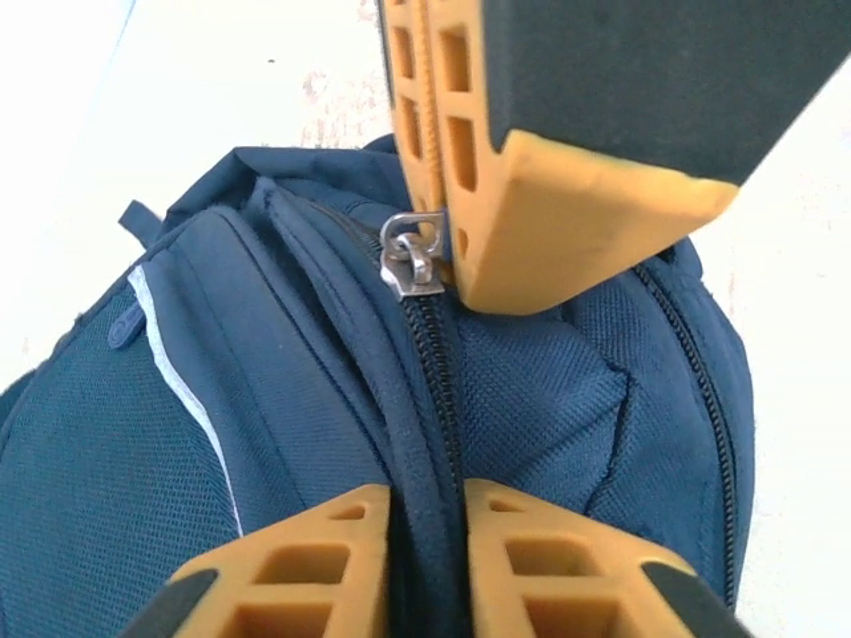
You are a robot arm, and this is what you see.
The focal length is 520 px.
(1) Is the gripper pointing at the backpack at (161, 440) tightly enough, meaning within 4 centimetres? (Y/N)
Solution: N
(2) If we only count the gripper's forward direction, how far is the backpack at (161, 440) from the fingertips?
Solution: Looks like 4.7 centimetres.
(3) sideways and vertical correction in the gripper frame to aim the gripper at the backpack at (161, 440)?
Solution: Shift 7.6 centimetres left and 2.4 centimetres down.
